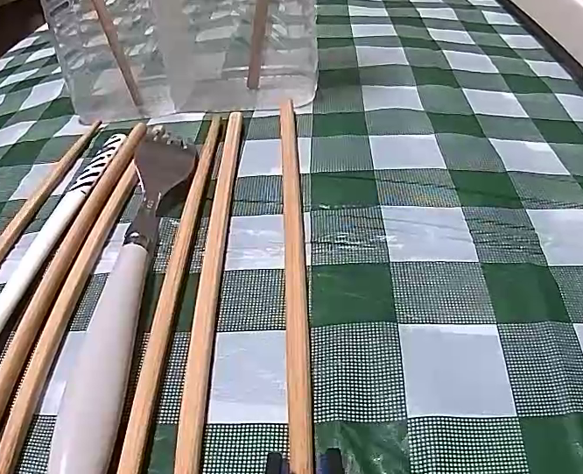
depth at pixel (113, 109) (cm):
28.9
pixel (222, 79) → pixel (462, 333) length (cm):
18.6
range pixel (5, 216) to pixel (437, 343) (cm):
19.7
